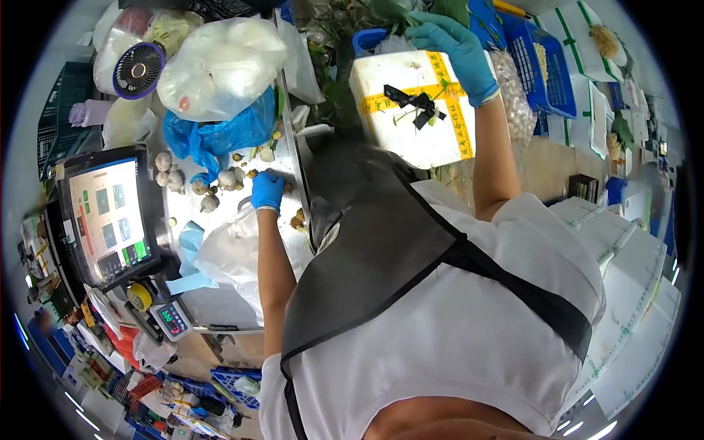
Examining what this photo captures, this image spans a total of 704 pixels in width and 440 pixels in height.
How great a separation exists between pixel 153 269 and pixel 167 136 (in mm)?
474

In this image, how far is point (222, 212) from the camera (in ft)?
2.035

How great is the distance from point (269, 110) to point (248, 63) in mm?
153

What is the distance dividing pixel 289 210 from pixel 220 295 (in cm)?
47.9

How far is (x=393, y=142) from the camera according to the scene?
0.731m

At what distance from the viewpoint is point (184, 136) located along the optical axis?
0.464 metres

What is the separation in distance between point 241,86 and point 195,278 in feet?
2.093

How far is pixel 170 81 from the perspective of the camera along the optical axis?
1.031 feet

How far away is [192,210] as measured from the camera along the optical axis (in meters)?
0.623

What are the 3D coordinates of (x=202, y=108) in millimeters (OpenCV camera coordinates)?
(-328, -248, 389)

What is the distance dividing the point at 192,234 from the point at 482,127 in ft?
2.705

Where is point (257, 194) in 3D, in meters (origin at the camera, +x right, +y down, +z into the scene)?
(-0.223, -0.058, 0.528)

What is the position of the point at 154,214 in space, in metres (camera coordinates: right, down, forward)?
(-0.658, -0.011, 0.561)

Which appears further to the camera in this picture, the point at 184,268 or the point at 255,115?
the point at 184,268

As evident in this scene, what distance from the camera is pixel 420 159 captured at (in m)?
0.759

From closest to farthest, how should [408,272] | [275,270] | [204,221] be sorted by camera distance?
[408,272], [275,270], [204,221]

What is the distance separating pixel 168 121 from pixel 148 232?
1.261ft

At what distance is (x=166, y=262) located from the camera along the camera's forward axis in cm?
62.6

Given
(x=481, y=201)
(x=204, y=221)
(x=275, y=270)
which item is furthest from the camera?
(x=204, y=221)

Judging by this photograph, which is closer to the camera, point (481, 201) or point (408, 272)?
point (408, 272)

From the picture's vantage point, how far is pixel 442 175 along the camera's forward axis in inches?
58.20

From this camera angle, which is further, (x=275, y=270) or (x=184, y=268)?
(x=184, y=268)

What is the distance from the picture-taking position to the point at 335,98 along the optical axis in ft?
3.623
